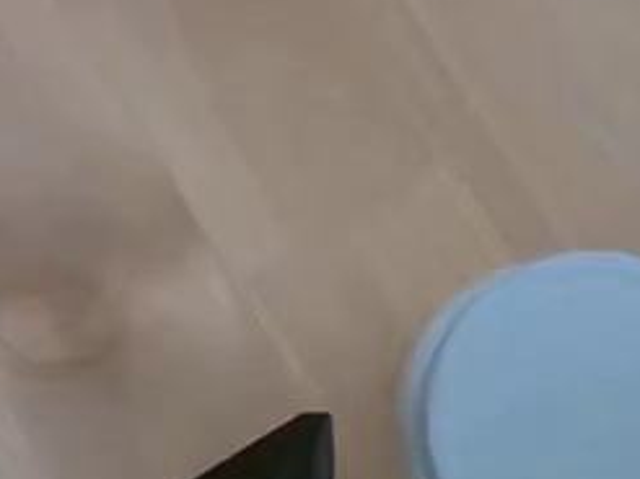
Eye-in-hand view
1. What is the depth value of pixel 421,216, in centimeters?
I'd estimate 15.9 cm.
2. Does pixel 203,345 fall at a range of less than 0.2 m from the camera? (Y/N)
Y.
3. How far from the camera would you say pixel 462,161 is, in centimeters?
Around 16.1 cm.
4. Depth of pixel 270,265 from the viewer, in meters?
That's 0.159 m.
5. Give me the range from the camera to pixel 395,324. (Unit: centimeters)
The camera is 15.5 cm from pixel 395,324.
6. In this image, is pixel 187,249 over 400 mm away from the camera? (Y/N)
N.
